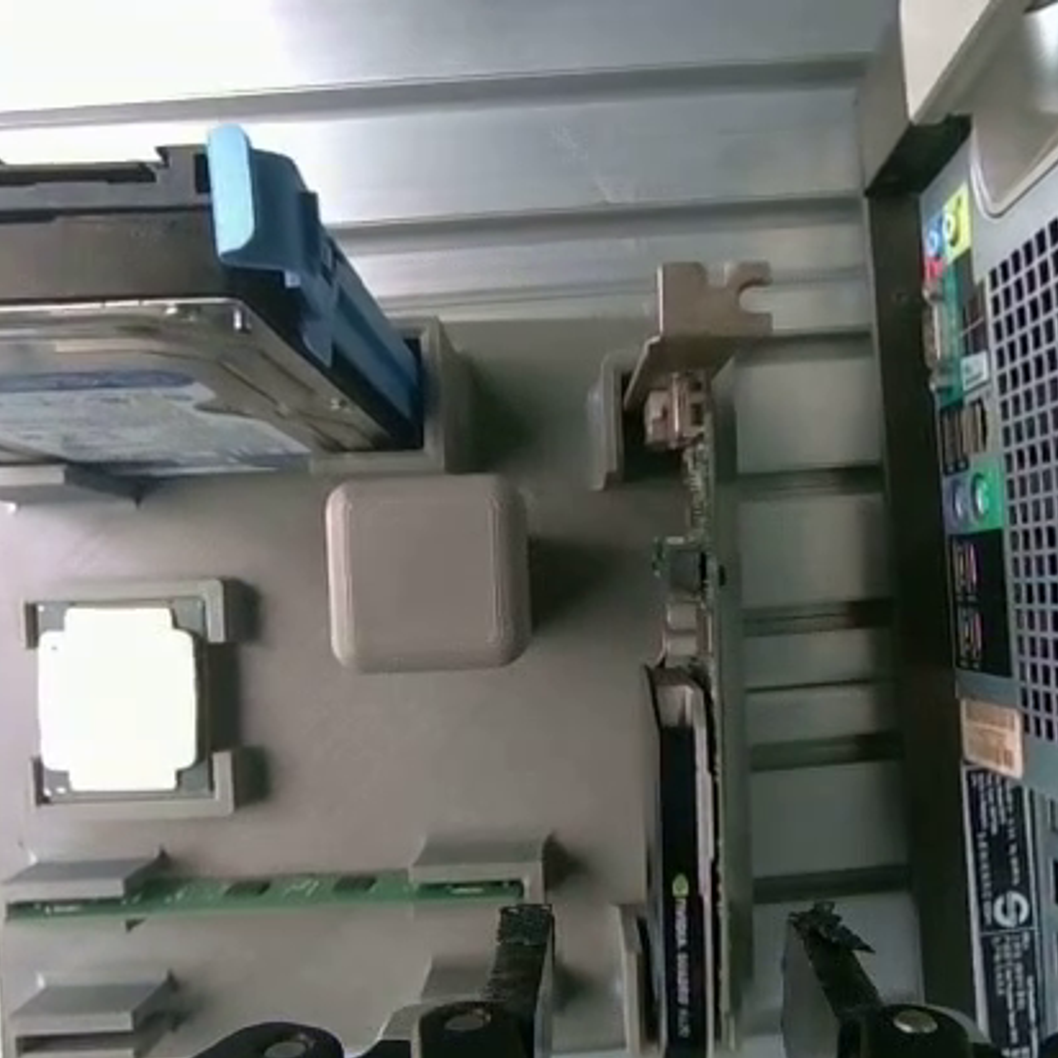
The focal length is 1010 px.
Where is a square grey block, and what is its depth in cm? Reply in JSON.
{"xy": [427, 553], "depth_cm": 15.0}
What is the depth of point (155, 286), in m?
0.138
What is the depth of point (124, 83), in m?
0.290
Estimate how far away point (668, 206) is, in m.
0.294
